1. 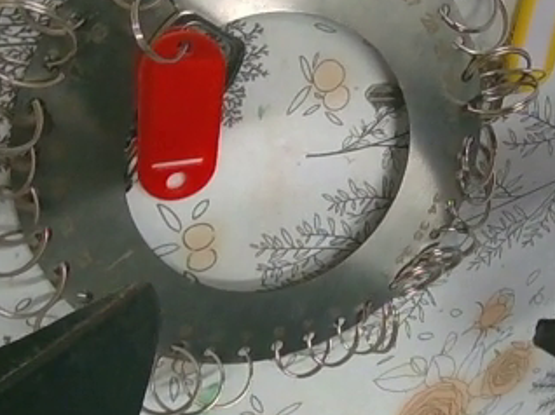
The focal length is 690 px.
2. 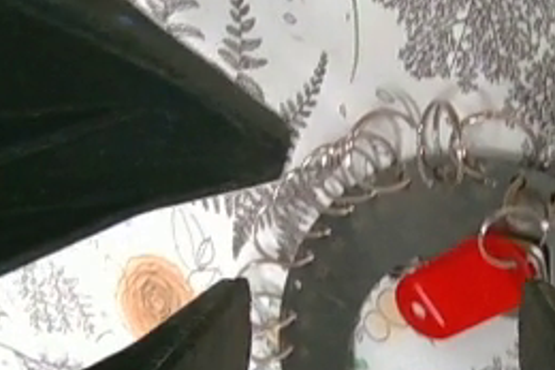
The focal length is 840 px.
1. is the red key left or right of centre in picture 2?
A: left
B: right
B: right
